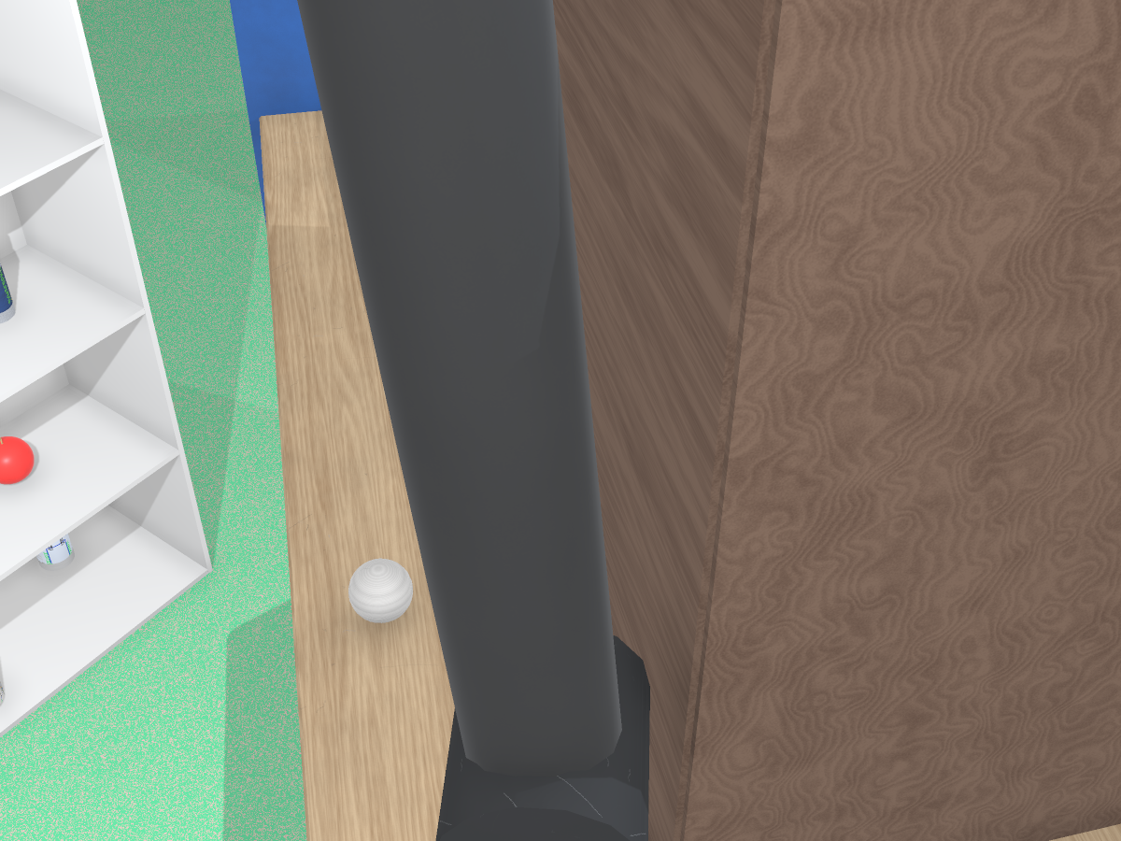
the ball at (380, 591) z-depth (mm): 832
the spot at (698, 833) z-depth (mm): 651
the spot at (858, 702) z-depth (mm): 611
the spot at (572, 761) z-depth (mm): 517
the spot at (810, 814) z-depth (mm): 664
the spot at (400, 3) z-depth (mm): 317
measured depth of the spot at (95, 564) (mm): 2107
